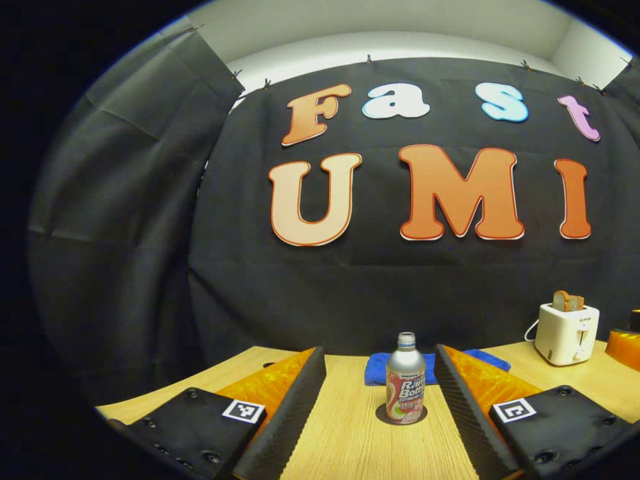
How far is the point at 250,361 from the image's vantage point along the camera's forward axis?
1.934 feet

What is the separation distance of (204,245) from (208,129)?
639 mm

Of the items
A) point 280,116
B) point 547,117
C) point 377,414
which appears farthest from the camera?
point 280,116

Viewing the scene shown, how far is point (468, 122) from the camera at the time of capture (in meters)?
0.60

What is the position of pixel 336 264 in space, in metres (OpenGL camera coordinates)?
(0.045, -0.080, -0.666)

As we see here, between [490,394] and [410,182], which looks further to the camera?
[410,182]

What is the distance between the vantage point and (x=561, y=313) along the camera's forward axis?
0.32 meters

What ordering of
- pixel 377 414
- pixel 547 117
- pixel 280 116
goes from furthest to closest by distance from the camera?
pixel 280 116 > pixel 547 117 > pixel 377 414

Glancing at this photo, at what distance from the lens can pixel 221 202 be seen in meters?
0.85

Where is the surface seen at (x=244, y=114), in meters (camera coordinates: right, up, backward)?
(-0.431, 0.718, -1.010)

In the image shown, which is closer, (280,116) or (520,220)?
(520,220)

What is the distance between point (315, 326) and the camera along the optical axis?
2.201 feet

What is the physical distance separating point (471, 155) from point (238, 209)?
0.82 metres

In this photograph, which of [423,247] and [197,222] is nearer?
[423,247]

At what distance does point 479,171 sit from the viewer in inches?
22.14

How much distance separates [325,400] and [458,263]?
1.714 feet

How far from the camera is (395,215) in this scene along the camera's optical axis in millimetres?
628

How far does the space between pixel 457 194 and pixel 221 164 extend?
2.992ft

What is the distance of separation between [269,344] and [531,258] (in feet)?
2.92

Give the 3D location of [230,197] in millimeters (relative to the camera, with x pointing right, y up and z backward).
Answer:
(-349, 181, -844)

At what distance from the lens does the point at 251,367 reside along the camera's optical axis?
548 millimetres

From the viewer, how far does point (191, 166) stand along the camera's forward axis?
2.735ft

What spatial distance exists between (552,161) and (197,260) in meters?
1.32
